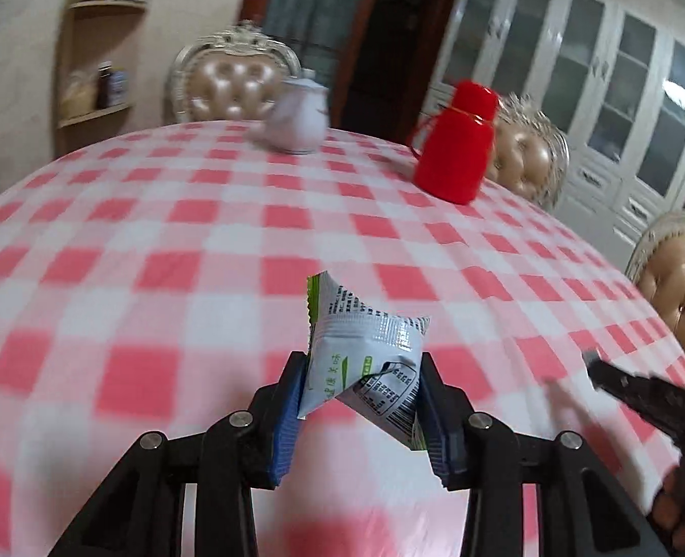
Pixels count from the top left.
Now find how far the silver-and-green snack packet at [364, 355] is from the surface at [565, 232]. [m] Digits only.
0.769

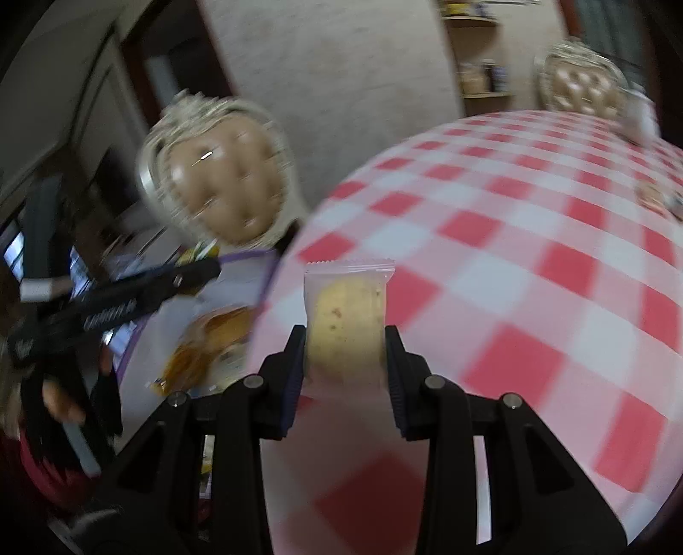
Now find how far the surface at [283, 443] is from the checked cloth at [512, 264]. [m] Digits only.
0.219

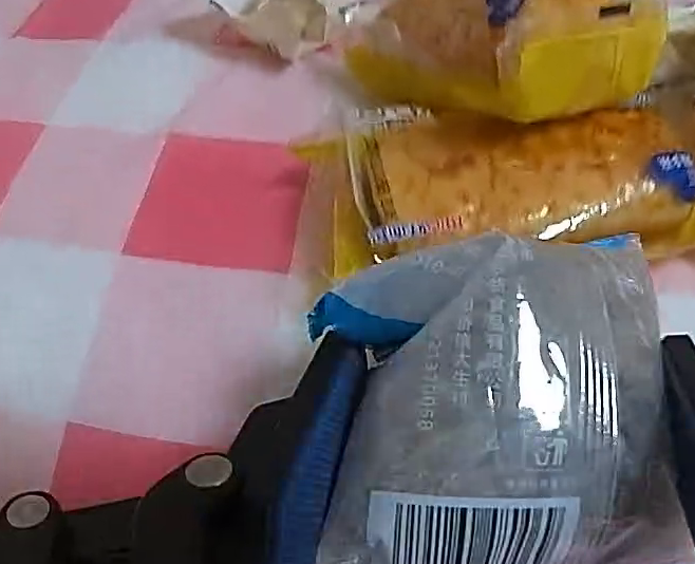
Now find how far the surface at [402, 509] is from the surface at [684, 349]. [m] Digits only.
0.055

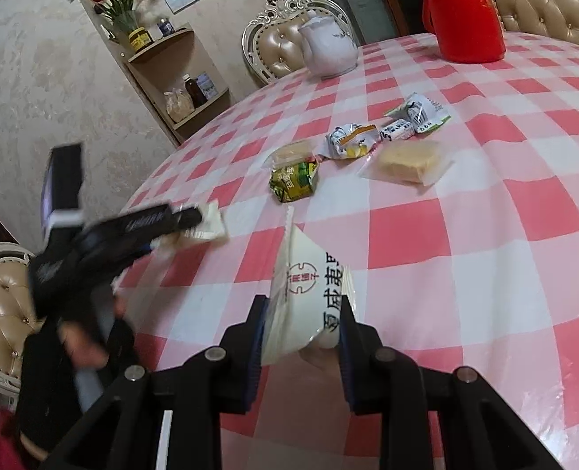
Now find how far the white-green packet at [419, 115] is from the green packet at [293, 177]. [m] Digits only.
0.146

